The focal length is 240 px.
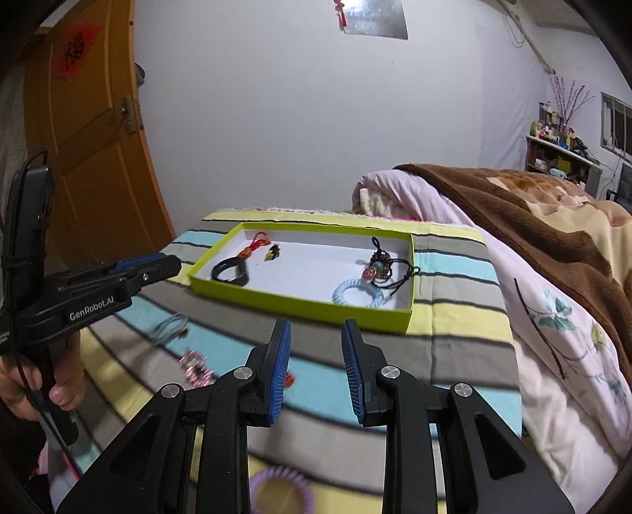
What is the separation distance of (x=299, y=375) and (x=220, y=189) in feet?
4.201

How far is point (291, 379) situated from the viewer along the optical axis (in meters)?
0.195

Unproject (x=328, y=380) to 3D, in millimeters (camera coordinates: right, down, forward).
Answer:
(13, 101, 199)

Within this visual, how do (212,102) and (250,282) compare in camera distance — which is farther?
(212,102)

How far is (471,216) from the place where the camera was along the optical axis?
487 millimetres

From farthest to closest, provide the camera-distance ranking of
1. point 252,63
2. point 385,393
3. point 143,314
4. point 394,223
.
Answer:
1. point 252,63
2. point 394,223
3. point 143,314
4. point 385,393

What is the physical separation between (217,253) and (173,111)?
1.154 meters

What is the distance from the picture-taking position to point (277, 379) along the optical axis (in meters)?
0.083

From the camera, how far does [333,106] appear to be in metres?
1.091

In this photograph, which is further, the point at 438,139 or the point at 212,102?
the point at 438,139

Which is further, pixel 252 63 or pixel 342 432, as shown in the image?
pixel 252 63

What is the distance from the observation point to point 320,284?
0.303 metres

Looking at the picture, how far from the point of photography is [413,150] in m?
1.290

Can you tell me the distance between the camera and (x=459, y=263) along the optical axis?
297 mm

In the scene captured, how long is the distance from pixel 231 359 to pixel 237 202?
123.6 centimetres

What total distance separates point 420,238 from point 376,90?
1169 millimetres

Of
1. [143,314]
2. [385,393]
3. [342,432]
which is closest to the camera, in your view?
[385,393]

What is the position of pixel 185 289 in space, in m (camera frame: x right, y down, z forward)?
(-0.190, 0.035, 0.322)

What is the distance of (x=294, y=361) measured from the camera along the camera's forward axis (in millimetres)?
217

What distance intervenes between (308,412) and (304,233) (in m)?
0.266

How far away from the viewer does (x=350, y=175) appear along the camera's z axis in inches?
52.46

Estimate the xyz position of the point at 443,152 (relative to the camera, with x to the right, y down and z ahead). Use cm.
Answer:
(85.5, -74.5, 132.0)

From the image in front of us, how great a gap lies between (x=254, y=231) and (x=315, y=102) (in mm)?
1036
